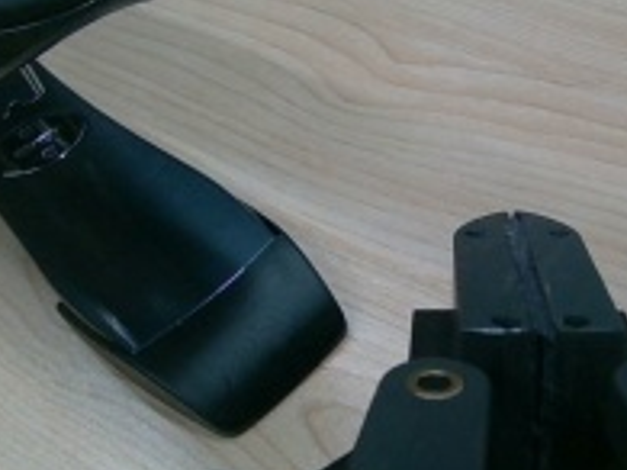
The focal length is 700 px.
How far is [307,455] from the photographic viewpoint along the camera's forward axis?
0.155 meters

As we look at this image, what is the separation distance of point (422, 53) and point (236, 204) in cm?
9.3

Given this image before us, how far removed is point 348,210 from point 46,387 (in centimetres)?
8.6

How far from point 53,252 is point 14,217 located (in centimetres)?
1.9

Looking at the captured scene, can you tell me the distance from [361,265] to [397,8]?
11.9 centimetres

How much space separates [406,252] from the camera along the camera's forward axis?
0.603 ft

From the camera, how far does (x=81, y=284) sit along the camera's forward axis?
17.9 centimetres

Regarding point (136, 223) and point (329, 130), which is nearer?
point (136, 223)

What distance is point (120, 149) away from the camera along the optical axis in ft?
0.678

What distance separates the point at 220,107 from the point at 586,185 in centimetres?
12.1

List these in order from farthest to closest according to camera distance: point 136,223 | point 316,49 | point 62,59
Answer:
point 62,59 → point 316,49 → point 136,223

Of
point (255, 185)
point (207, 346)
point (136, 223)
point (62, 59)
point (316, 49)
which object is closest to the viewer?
point (207, 346)

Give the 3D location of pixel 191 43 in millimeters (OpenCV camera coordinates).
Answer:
(-43, -70, 266)

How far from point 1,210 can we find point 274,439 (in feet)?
0.322

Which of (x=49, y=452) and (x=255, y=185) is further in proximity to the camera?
(x=255, y=185)

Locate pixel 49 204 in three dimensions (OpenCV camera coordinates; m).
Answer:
(-0.066, -0.008, 0.198)

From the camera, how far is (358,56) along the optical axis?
0.795 ft

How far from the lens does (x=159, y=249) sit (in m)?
0.179

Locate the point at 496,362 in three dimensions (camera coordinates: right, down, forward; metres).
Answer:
(0.019, 0.013, 0.071)

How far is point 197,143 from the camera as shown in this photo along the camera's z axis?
0.753ft

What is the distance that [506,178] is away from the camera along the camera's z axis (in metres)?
0.193

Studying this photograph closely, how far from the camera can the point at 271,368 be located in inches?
6.29

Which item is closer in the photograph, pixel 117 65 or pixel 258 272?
pixel 258 272
